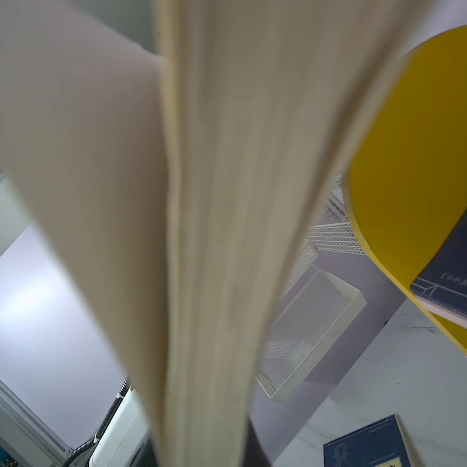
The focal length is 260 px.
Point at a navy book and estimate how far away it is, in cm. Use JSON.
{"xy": [372, 446], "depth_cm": 54.0}
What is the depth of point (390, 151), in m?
0.200
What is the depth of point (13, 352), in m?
0.744
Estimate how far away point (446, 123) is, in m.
0.197
